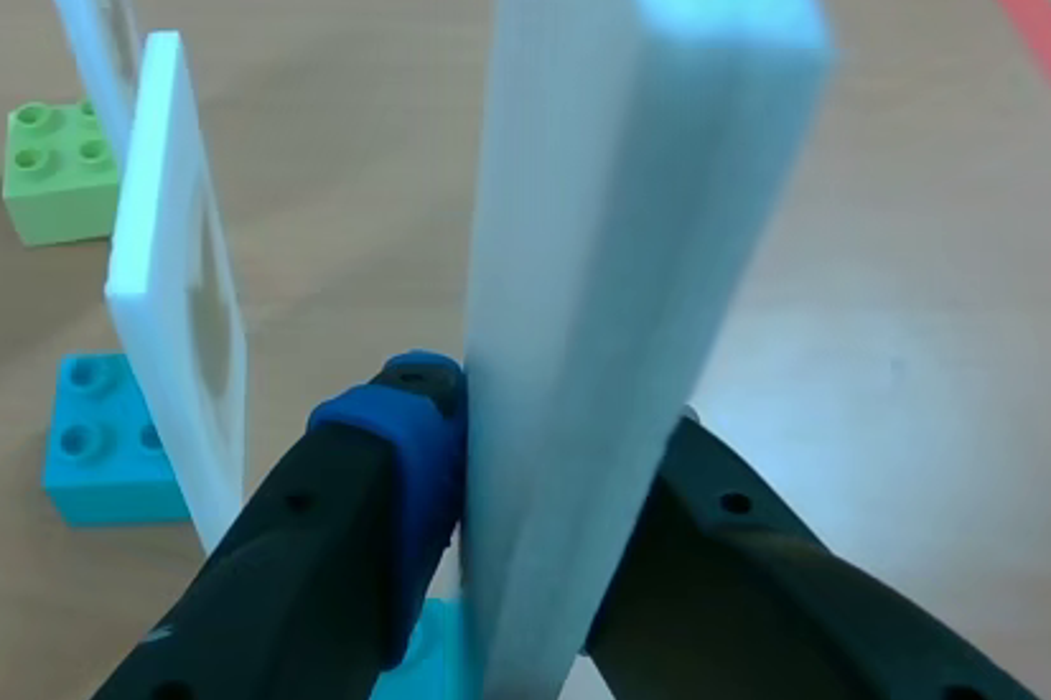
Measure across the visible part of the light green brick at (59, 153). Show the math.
True size ≈ 3.4 cm
Endpoints: (59, 105), (59, 243)
Apparent size = 243 − 105 = 138 px
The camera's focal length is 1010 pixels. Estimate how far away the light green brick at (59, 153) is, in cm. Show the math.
Depth = focal length × true size ÷ apparent size = 1010 × 3.4 ÷ 138 = 24.9 cm
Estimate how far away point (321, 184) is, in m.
0.266
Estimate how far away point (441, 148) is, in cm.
27.6
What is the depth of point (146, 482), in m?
0.197
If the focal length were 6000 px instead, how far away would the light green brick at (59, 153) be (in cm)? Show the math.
Depth = focal length × true size ÷ apparent size = 6000 × 3.4 ÷ 138 = 147.8 cm
